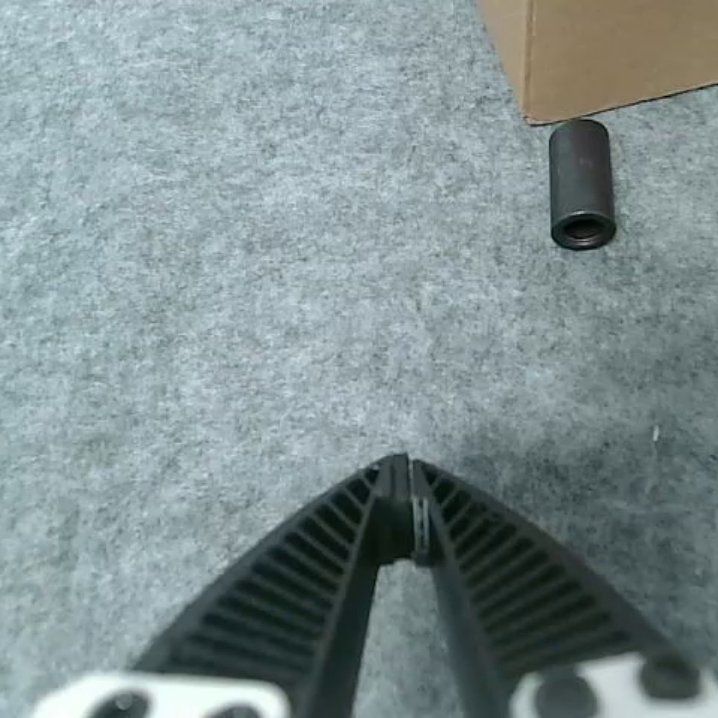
Roughly how long would you say the lone sleeve seen at x=584, y=183 is?
1) 2.3 centimeters 2) 3.8 centimeters
Answer: 2) 3.8 centimeters
What's the range from the camera to the lone sleeve seen at x=584, y=183?
1) 8.6 centimeters 2) 41.7 centimeters 3) 19.0 centimeters
Answer: 3) 19.0 centimeters
In the real world, how wide is the lone sleeve seen at x=584, y=183 (cm)?
Answer: 1.8 centimeters
